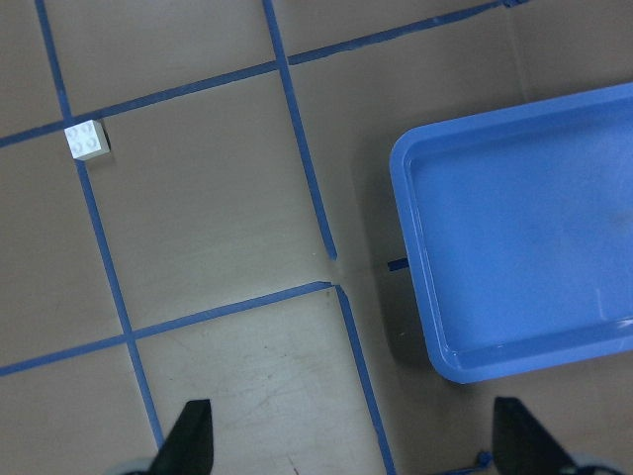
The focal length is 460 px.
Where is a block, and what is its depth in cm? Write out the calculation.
Location: (86, 139)
Edges: (70, 145), (104, 134)
Size in the image = sqrt((104 - 70)^2 + (145 - 134)^2) = 36 px
True size: about 3.8 cm
Depth = focal length * true size / size in the image = 460 * 3.8 / 36 = 48.6 cm
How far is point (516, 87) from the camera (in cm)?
46.6
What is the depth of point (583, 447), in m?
0.491
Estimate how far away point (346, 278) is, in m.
0.489
